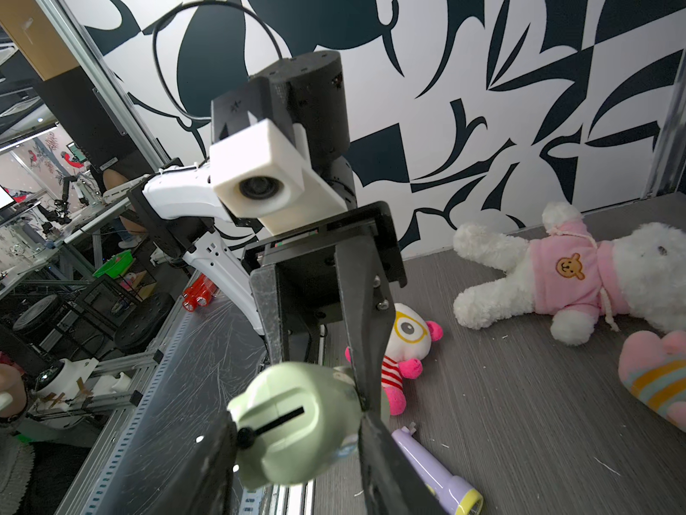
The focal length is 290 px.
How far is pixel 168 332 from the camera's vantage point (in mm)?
837

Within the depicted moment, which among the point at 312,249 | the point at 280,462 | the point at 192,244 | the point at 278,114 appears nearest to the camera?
the point at 280,462

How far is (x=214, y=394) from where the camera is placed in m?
0.621

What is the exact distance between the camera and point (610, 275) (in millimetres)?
474

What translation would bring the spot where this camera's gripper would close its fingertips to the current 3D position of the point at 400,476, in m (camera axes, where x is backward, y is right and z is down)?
(0.024, 0.026, -0.003)

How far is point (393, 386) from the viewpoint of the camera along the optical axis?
46.5 cm

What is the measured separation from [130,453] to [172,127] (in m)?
0.697

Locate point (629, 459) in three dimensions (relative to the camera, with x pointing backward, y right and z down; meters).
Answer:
(-0.389, 0.332, 0.222)

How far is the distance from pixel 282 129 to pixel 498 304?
0.513 m

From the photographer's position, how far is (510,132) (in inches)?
25.52

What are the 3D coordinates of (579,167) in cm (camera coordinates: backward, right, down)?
(-68.9, 49.3, -17.7)

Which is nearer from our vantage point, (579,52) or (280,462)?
(280,462)

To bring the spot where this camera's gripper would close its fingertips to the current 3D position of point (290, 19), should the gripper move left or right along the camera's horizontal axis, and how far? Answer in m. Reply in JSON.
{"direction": "left", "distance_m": 0.086}

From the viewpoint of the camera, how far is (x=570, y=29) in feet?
1.798

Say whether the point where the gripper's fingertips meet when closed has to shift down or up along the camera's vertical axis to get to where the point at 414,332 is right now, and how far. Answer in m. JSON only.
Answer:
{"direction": "down", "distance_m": 0.071}

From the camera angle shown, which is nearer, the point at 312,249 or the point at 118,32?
the point at 312,249

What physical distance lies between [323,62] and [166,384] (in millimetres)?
795

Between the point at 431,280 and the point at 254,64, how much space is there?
56.7 centimetres

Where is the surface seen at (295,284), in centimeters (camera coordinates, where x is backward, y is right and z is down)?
(-18.5, -3.2, 1.6)

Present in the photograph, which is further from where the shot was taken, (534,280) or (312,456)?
(534,280)

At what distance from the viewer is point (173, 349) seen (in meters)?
0.780

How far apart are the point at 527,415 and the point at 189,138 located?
809 mm

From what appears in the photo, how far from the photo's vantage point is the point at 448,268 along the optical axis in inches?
27.22

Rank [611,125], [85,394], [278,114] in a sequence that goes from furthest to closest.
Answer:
[85,394] → [611,125] → [278,114]

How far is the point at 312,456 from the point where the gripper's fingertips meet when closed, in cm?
1.0

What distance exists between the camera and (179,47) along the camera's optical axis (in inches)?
21.23

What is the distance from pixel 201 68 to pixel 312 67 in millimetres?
524
